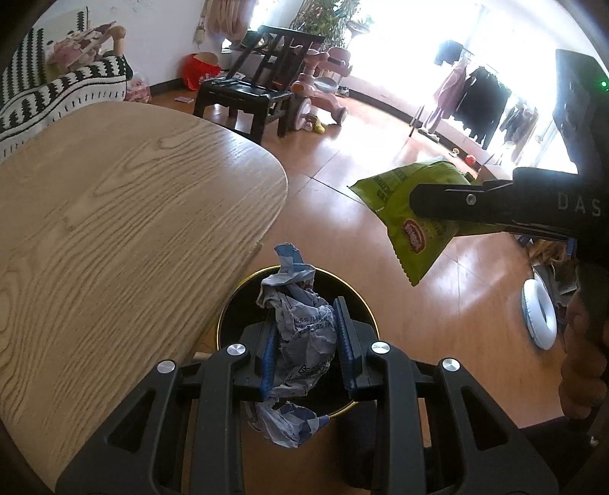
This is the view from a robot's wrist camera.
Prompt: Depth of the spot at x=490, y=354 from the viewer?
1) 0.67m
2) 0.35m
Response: 1

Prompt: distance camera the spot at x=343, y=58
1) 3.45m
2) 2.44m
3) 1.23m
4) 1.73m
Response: 3

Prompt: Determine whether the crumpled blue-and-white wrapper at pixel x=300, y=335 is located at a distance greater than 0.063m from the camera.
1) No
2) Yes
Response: 2

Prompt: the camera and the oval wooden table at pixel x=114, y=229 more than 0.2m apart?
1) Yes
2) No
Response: 2

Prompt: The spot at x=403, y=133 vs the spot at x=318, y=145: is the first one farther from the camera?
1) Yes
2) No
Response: 1

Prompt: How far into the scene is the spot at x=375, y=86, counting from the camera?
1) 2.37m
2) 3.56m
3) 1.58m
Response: 1

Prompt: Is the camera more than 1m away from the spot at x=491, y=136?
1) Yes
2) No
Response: 1

